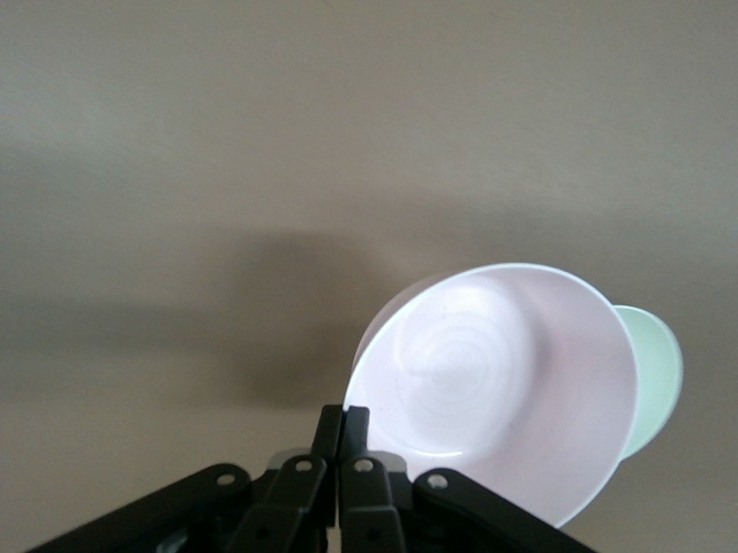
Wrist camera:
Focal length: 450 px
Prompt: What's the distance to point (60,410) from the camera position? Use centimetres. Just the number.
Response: 27

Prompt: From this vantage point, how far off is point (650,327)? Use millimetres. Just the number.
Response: 300

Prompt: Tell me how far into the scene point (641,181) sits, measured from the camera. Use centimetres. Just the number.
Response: 31

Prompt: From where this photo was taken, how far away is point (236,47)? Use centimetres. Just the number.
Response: 25

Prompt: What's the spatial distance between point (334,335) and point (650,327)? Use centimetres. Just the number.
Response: 21

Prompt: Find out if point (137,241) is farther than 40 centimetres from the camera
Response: no

